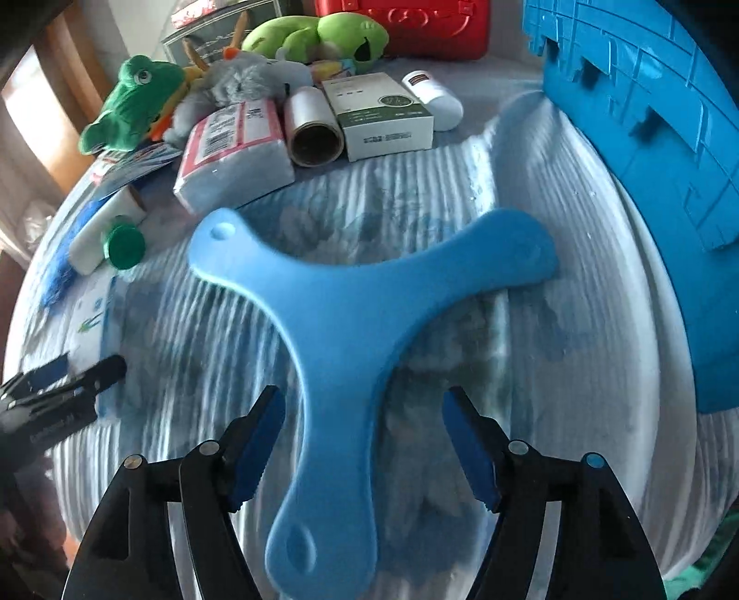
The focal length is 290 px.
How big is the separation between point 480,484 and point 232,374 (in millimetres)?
136

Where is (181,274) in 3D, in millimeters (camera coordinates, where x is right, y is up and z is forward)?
(-137, 30, 182)

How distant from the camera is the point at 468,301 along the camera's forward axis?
0.15 metres

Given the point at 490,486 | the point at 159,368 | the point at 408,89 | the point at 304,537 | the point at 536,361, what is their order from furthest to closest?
the point at 408,89 → the point at 159,368 → the point at 536,361 → the point at 304,537 → the point at 490,486

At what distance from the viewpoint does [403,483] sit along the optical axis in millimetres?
116

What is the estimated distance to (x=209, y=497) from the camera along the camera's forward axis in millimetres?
51

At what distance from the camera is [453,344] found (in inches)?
5.55

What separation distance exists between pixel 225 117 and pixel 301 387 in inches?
9.18

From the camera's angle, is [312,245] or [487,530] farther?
[312,245]

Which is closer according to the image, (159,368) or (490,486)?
(490,486)

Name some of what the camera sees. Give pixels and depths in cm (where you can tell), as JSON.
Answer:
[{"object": "light-blue three-armed boomerang", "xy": [350, 314], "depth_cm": 13.9}, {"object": "blue plastic basket", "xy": [647, 138]}, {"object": "red case", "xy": [415, 23]}, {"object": "green frog plush", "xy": [134, 101]}, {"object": "white-and-green box", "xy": [383, 110], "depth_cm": 18.6}]

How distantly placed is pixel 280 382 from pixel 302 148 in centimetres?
17.6

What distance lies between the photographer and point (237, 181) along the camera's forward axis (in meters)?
0.18

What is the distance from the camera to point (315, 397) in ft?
0.41

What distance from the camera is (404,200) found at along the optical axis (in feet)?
0.60

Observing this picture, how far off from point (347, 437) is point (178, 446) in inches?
4.26

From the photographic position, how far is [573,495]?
53mm

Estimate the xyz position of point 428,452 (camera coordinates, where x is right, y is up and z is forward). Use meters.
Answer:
(0.030, -0.065, 0.121)
